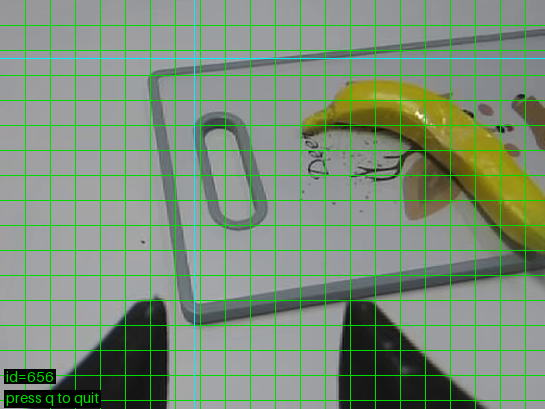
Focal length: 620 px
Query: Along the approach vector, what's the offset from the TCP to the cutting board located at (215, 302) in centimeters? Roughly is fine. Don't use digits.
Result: twenty-two centimetres
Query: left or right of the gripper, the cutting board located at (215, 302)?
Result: left
